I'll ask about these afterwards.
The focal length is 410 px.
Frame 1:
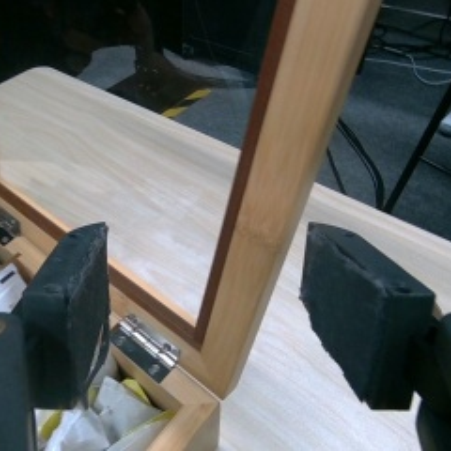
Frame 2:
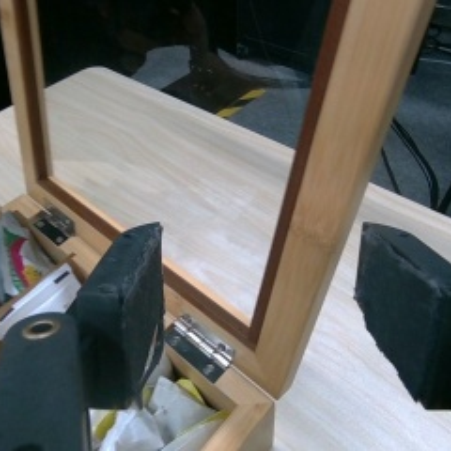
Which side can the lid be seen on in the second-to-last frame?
left

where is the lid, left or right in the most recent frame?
left

